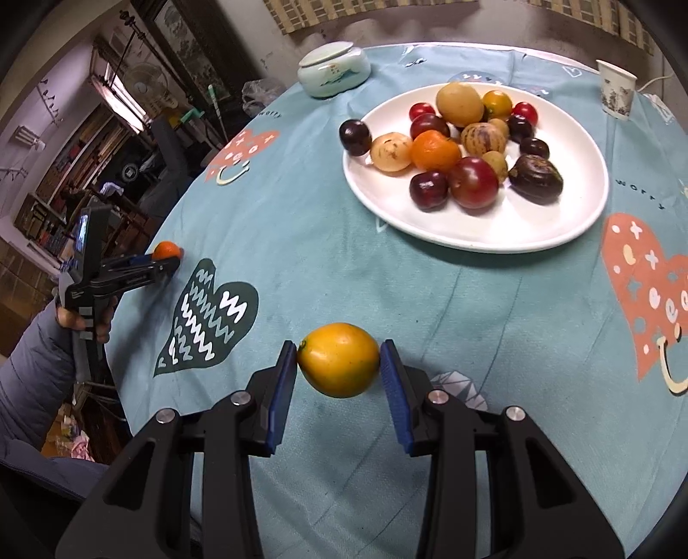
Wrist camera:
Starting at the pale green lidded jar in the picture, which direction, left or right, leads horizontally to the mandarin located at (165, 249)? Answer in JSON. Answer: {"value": "left"}
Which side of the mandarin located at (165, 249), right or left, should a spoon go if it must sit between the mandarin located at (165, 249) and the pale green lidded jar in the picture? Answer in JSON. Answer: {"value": "right"}
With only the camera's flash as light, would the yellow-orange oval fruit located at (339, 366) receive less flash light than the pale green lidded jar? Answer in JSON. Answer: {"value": "no"}
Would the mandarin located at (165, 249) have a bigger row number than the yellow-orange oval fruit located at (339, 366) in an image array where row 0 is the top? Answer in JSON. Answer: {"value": "no"}
